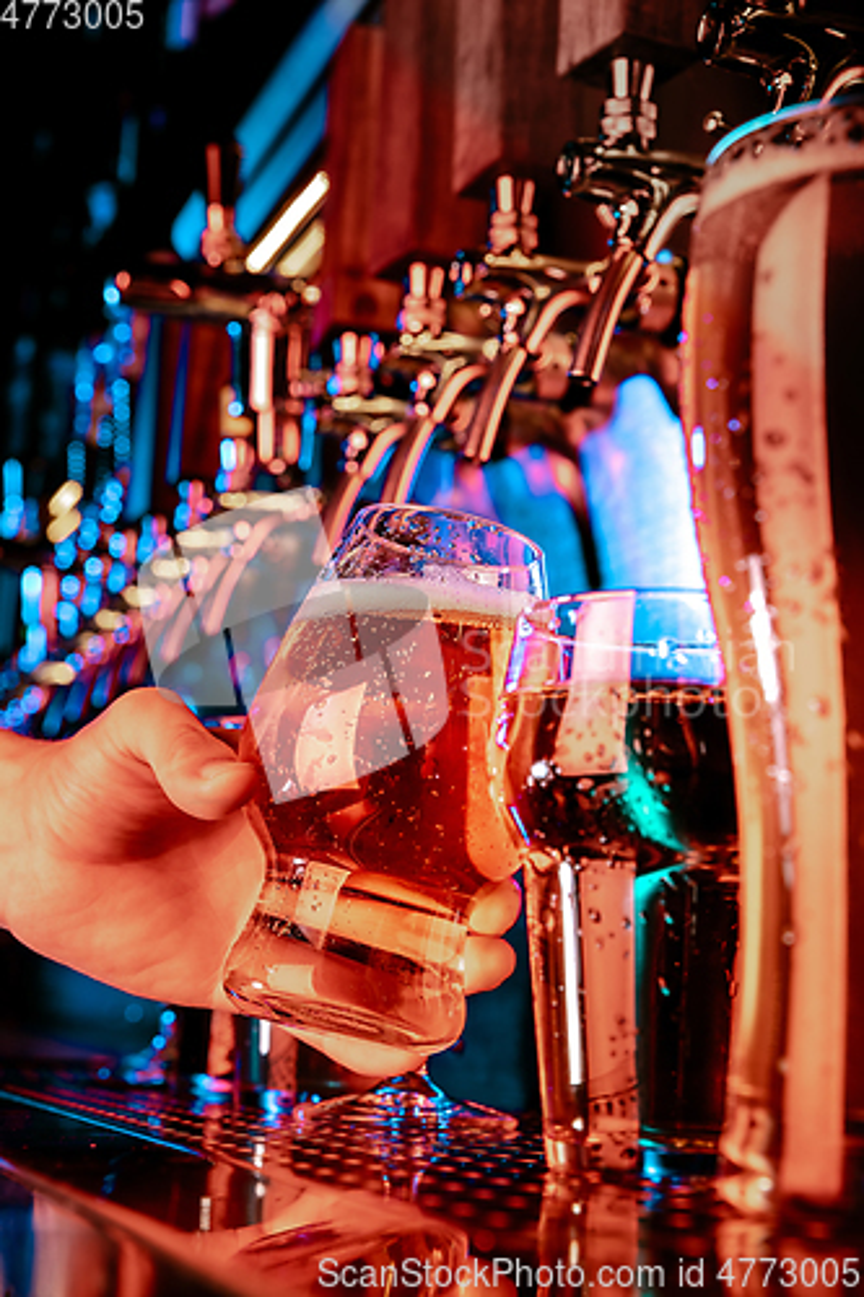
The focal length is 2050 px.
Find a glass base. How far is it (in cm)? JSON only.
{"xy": [406, 1111], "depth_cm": 66.2}
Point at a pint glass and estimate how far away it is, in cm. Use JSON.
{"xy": [624, 872], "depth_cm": 51.5}
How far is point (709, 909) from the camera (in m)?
0.515
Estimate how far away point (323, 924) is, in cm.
55.8
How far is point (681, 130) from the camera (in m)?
0.903
